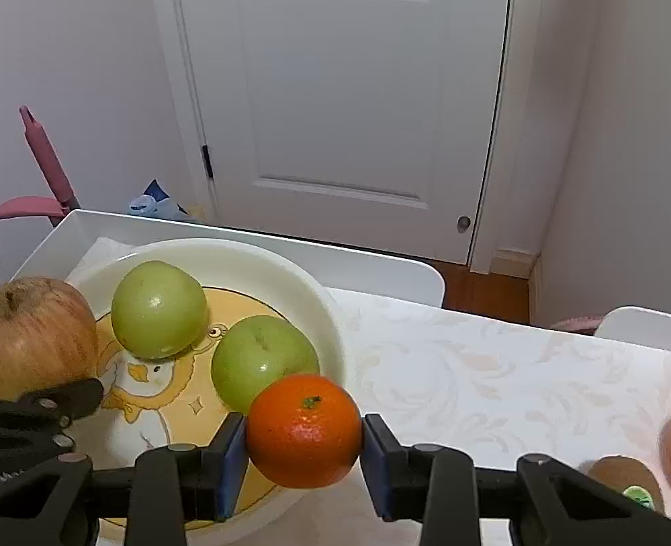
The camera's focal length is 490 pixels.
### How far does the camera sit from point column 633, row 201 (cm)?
64.7 cm

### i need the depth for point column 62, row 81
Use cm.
81.8 cm

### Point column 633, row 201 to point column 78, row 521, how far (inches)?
30.4 in

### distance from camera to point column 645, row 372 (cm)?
26.8 cm

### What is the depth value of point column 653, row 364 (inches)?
10.6 in

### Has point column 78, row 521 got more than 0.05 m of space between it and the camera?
Yes

